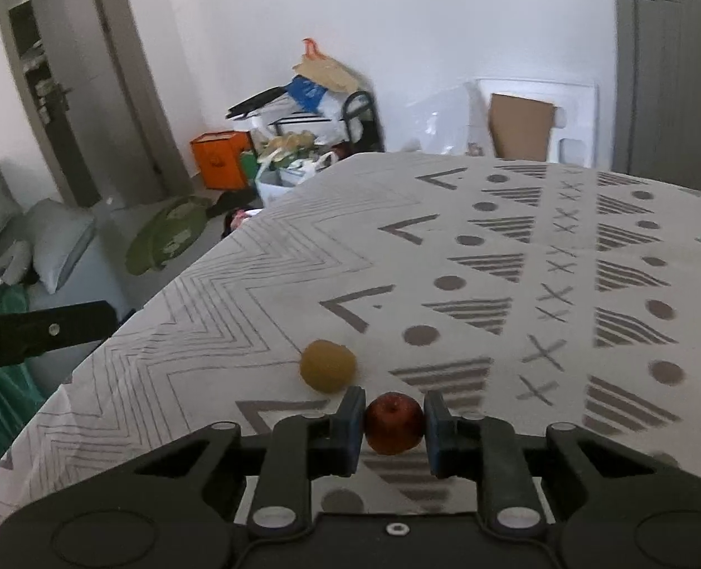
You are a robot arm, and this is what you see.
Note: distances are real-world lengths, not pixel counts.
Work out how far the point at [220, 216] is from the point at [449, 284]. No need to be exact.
2.12 meters.
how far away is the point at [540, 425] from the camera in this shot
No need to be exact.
0.16 meters.
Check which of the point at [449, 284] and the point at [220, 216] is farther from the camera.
The point at [220, 216].
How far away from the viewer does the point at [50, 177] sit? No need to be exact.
1.80 meters.
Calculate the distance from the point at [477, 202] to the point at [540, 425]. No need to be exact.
0.20 meters.
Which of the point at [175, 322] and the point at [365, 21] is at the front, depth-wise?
The point at [175, 322].
